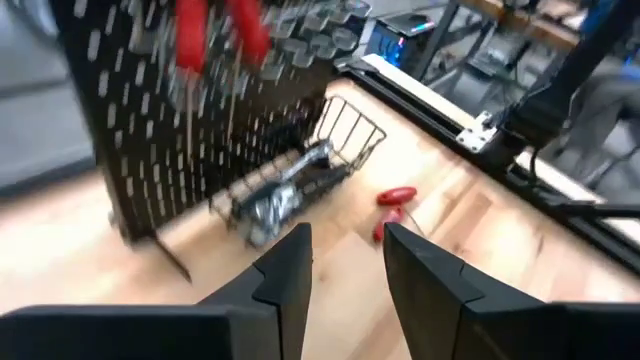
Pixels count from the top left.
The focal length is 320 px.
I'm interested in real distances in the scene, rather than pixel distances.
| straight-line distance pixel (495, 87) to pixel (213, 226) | 3038 millimeters |
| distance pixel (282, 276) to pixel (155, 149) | 253 millimeters |
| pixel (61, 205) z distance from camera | 367 millimeters |
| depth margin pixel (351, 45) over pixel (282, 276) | 299 millimeters |
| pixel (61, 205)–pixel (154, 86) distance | 240 millimeters |
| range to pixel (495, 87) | 2798 millimeters |
